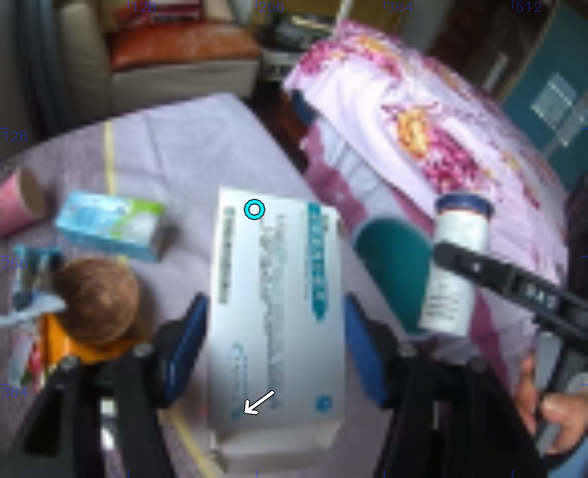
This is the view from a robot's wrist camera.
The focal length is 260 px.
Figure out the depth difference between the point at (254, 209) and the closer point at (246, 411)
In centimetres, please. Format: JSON {"estimate_cm": 3.4}
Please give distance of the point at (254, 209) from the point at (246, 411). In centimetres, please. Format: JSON {"estimate_cm": 8.8}
